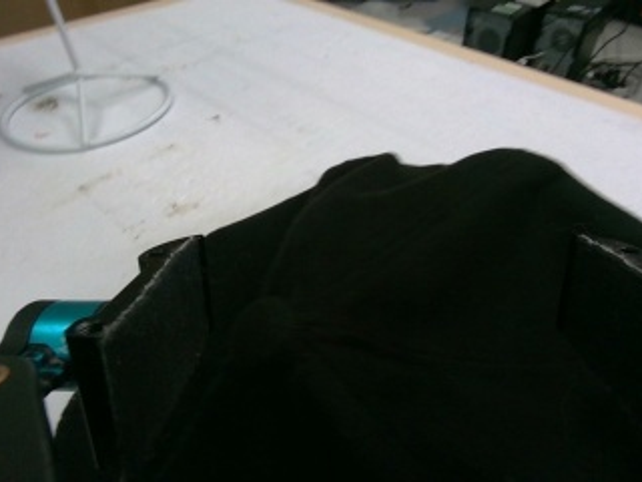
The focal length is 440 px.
- please estimate depth for point <181, 155>
(in cm) Round it. Digits only.
= 33
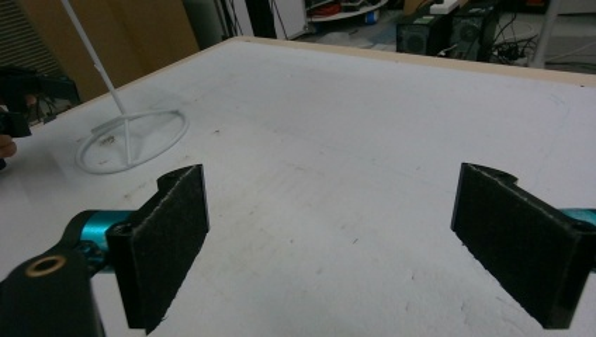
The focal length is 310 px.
- please estimate depth for point <26, 254>
(in cm) Round it. Digits only.
= 25
